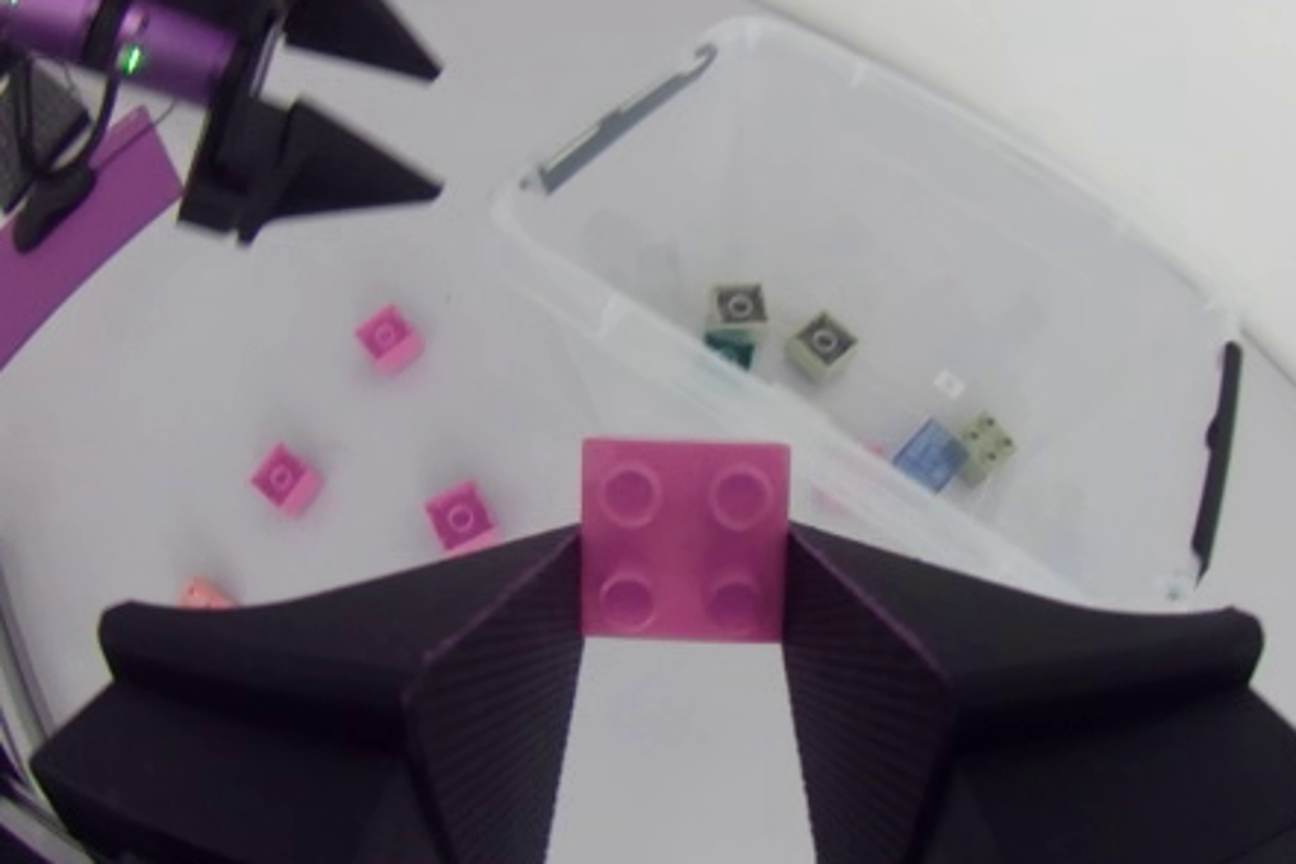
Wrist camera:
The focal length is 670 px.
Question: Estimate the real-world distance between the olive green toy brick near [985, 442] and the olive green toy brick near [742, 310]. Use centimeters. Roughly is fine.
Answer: Close to 17 cm.

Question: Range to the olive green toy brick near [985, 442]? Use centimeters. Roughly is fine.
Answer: Roughly 36 cm.

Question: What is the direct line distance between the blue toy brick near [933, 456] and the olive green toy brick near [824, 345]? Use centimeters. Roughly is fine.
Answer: Around 9 cm.

